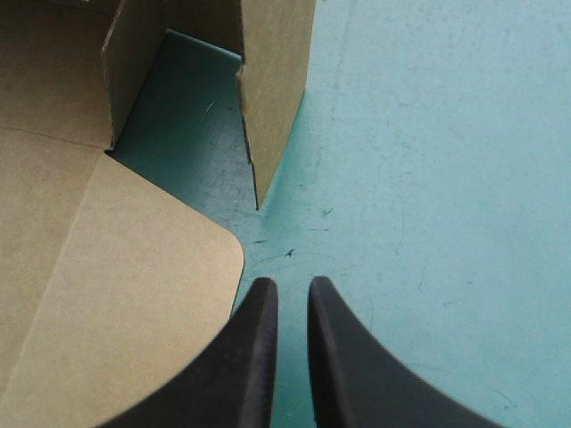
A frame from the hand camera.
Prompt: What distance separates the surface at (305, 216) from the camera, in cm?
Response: Roughly 25.8 cm from the viewpoint.

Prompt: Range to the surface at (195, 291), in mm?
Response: Close to 238 mm.

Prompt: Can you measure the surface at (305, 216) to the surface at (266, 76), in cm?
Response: 10.6 cm

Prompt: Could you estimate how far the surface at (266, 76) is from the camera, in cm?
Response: Roughly 17.3 cm.

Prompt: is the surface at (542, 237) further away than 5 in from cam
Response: yes

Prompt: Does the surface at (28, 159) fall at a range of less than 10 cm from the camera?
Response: no

